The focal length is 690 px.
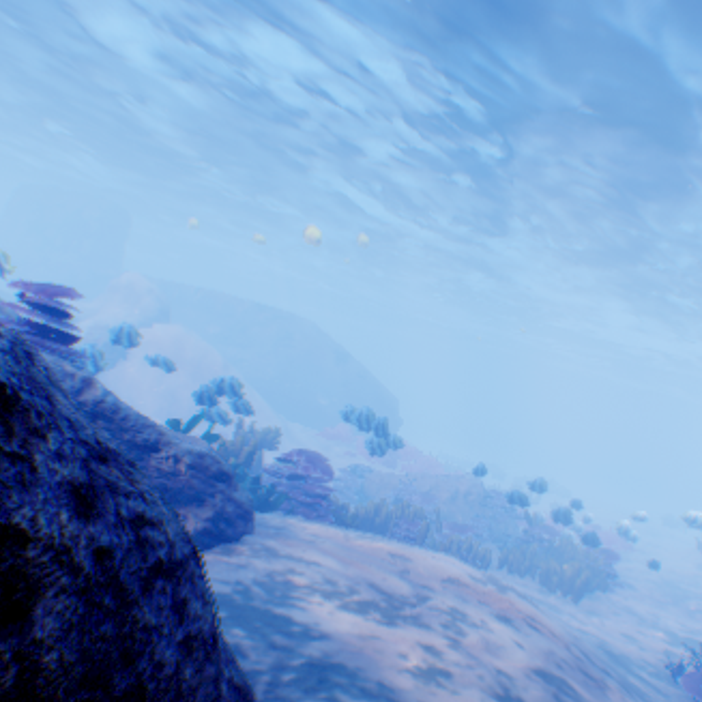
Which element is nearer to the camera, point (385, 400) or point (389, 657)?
point (389, 657)

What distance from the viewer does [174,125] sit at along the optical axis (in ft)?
108

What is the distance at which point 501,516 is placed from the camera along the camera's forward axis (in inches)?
848

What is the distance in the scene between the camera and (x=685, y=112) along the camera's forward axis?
1761cm

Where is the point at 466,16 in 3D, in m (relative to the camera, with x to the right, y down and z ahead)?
(2.87, -7.84, 16.86)

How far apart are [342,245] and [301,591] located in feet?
142

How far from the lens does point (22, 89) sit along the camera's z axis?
34.7 meters

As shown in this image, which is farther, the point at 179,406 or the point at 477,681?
the point at 179,406

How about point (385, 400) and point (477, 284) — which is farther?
point (477, 284)

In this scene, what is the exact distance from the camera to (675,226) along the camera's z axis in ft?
83.9

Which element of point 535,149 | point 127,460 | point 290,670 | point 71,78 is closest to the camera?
point 127,460

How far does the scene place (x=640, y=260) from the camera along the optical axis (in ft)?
102

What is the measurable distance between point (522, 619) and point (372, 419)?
8.39 m

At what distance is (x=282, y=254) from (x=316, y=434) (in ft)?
107

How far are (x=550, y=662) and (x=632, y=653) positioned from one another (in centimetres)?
683

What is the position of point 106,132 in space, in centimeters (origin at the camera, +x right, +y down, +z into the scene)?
(-1185, -1067, 3763)

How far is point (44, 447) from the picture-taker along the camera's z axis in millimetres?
1604

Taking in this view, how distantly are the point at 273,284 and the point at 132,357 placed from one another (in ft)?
190

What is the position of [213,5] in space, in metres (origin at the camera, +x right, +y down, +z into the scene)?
(-3.57, -9.37, 20.63)

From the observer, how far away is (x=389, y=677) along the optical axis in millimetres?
4771

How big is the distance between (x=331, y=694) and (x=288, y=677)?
1.09 ft

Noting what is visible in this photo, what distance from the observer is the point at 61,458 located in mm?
1629

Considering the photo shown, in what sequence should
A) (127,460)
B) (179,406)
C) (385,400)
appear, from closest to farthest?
(127,460)
(179,406)
(385,400)
